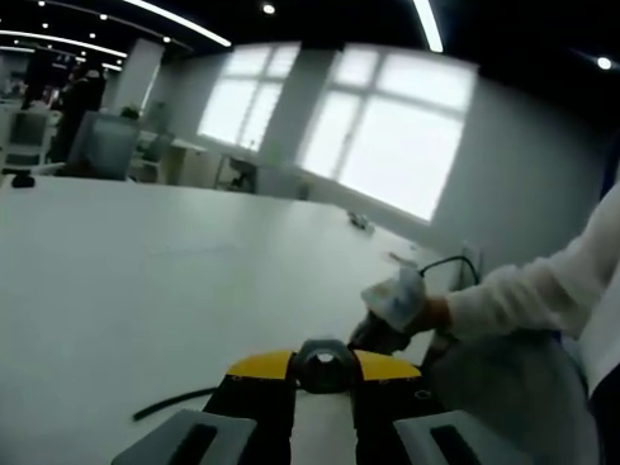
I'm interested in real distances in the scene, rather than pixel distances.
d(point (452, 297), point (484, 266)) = 2.23 m
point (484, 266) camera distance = 2.08 m
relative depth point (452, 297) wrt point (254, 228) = -0.64 m
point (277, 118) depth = 3.28 m
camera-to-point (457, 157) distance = 2.19 m
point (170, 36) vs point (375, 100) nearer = Point (375, 100)
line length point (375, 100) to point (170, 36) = 4.22 m
